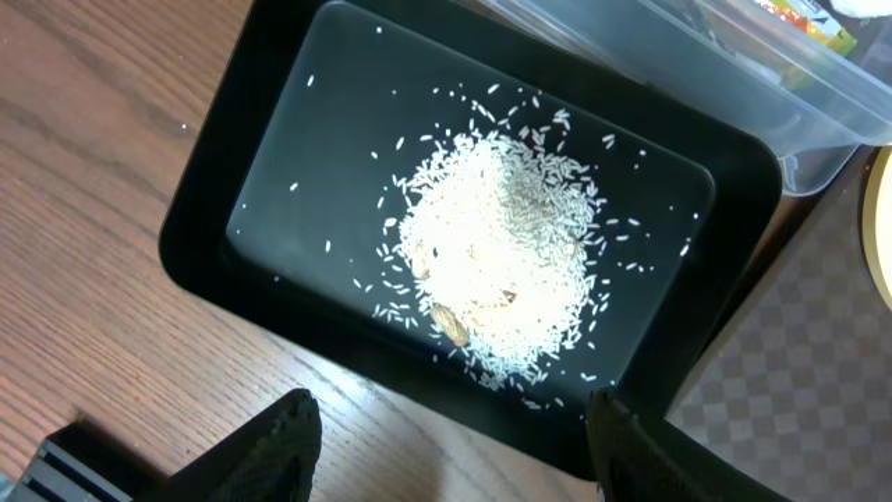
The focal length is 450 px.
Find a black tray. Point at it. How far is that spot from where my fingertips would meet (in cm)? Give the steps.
Where the fingertips would meet: at (445, 412), depth ≈ 9.5 cm
Black tray: at (293, 131), depth ≈ 26.2 cm
Ahead = object depth - fingertip depth = 26.2 - 9.5 = 16.7 cm
Right of the fingertips ≈ -9.0 cm
Down from the fingertips ≈ -10.4 cm
Straight-line distance = √(ahead² + right² + down²) = √(16.7² + (-9.0)² + (-10.4)²) = 21.6 cm
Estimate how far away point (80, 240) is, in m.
0.278
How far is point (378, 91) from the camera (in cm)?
25.7
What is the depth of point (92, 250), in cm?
27.8
